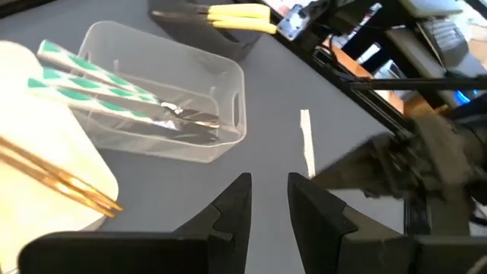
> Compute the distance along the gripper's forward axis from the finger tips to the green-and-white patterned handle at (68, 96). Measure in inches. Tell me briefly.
Close to 4.9 inches.
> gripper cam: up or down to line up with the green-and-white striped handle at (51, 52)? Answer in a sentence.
Shift up.
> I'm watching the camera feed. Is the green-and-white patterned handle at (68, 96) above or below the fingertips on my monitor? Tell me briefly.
In the frame, the green-and-white patterned handle at (68, 96) is above the fingertips.
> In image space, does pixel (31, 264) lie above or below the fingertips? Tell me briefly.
In the image, pixel (31, 264) is below the fingertips.
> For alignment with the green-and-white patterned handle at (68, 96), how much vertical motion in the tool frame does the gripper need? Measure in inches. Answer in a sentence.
That's 0.7 inches up, gripper frame.
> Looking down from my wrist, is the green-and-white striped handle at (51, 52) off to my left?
Yes
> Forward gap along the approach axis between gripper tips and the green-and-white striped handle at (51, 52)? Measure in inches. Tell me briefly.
Around 5.5 inches forward.
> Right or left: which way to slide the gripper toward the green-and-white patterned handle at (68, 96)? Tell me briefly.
Confirmed: left.
